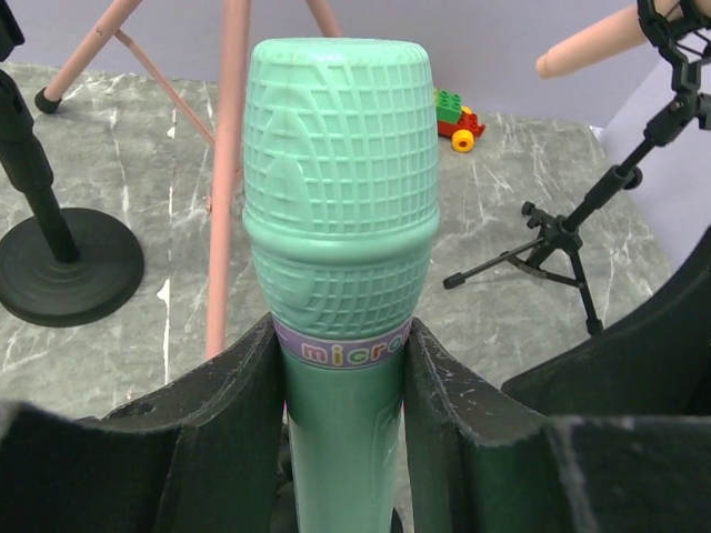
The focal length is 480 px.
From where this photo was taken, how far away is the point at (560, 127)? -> Around 28.0 in
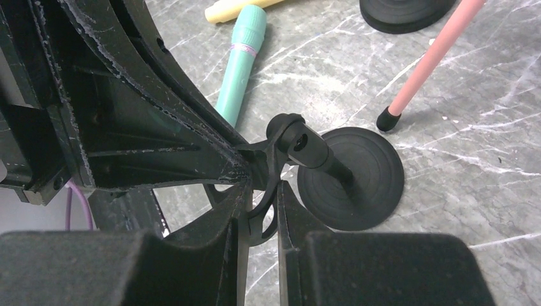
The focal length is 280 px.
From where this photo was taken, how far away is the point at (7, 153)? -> Around 4.3 in
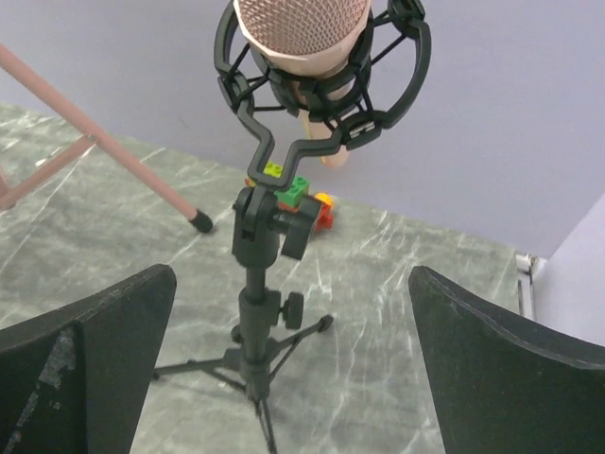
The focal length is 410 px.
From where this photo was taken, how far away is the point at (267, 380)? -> Around 11.2 in
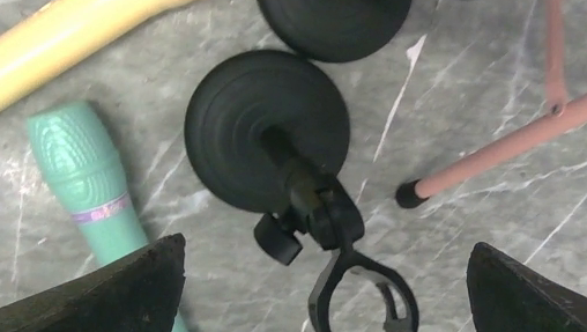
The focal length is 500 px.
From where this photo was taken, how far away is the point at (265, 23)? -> Around 13.6 in
